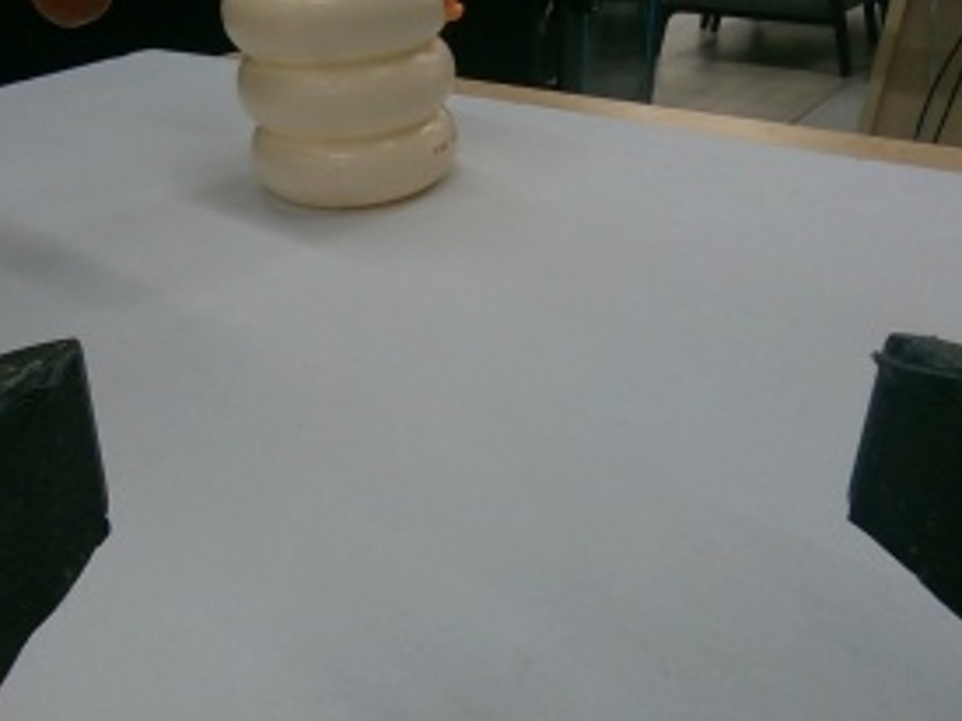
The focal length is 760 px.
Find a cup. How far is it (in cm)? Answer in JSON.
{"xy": [355, 92], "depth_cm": 32.8}
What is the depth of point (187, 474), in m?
0.215
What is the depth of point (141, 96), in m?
0.576
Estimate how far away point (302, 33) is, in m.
0.311
